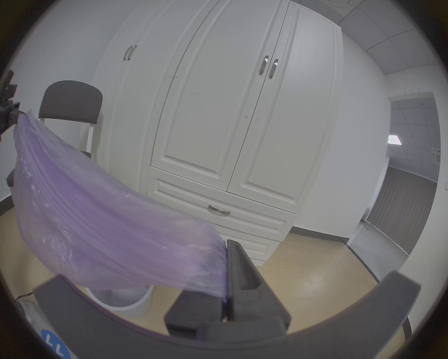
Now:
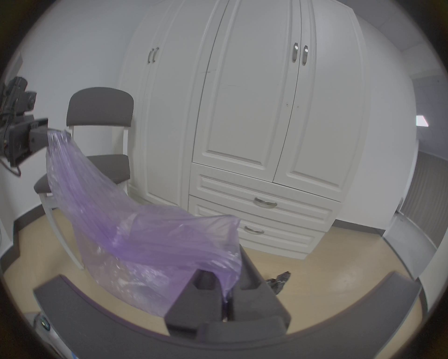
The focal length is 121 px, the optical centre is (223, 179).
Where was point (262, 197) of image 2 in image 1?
[215, 205]
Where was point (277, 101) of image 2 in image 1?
[236, 113]
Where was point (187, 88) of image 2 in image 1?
[154, 91]
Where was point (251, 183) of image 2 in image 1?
[205, 191]
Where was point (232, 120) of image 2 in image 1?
[191, 127]
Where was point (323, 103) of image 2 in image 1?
[283, 117]
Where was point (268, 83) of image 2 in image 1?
[231, 93]
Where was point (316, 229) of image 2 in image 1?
[271, 238]
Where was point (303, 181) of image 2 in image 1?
[256, 192]
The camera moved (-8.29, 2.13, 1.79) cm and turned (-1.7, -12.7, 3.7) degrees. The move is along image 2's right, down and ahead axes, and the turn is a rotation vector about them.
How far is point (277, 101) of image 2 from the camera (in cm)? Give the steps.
Same point in image 1: (236, 113)
Lens distortion: too large to triangulate
Depth ≈ 41.6 cm
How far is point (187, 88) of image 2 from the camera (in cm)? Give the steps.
Same point in image 1: (154, 91)
Lens distortion: too large to triangulate
Depth ≈ 48.6 cm
